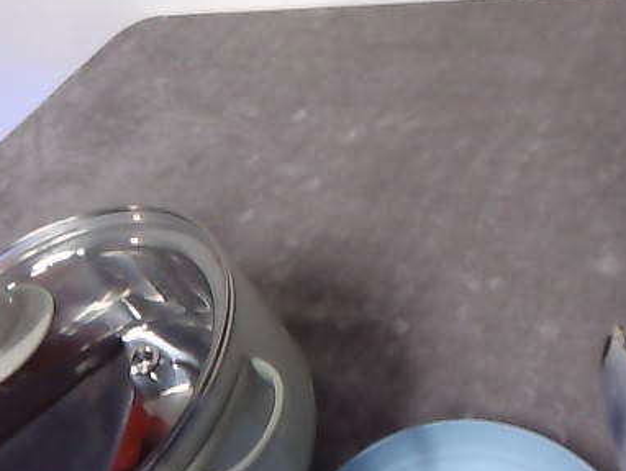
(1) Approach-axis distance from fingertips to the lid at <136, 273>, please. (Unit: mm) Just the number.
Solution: 318
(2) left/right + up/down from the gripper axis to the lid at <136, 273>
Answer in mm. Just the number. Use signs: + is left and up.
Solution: (149, -138)
